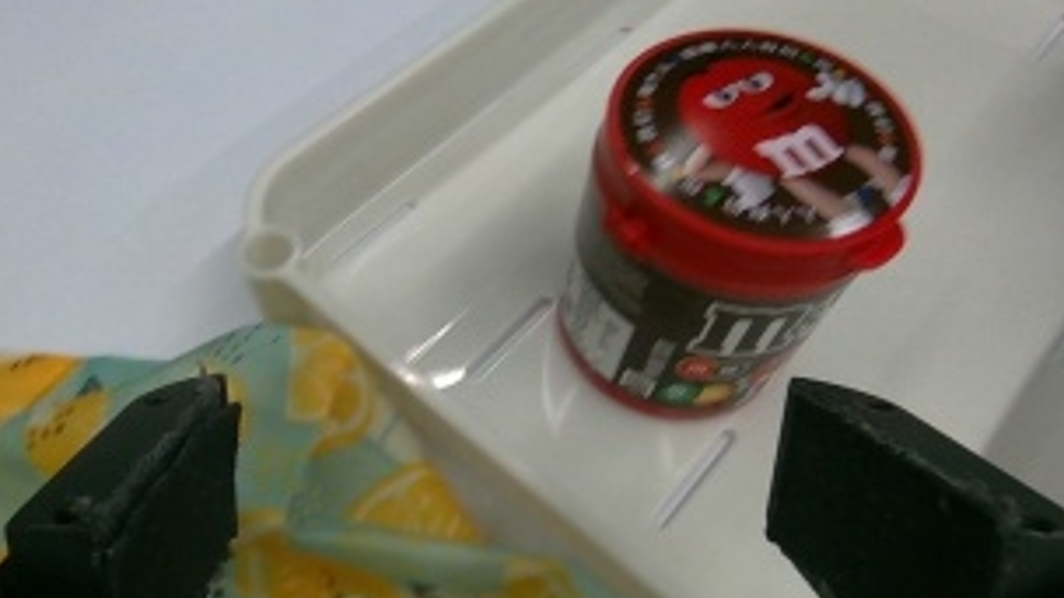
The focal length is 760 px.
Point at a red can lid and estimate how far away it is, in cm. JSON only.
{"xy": [761, 155], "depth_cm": 14.9}
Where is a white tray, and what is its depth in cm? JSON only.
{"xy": [1013, 330], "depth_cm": 22.1}
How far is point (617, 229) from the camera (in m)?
0.157
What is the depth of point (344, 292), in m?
0.230
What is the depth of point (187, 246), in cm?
24.1
